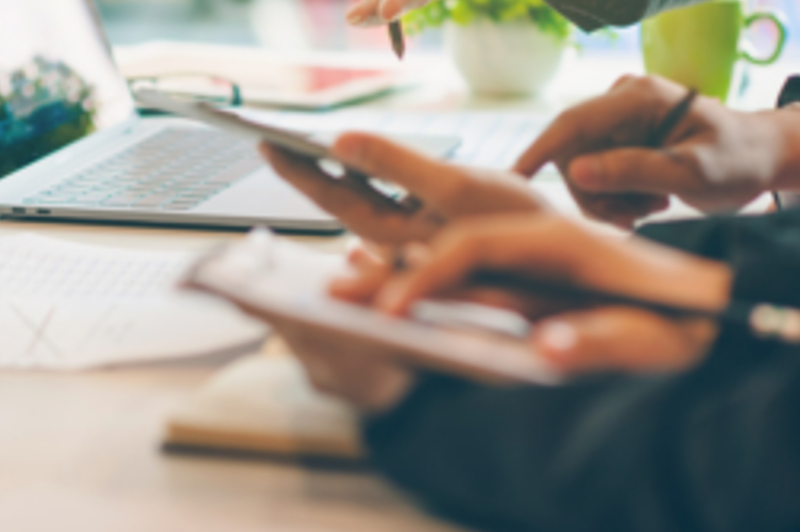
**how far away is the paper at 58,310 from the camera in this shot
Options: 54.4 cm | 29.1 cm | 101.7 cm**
101.7 cm

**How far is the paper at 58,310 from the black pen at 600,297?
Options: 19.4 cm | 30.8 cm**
30.8 cm

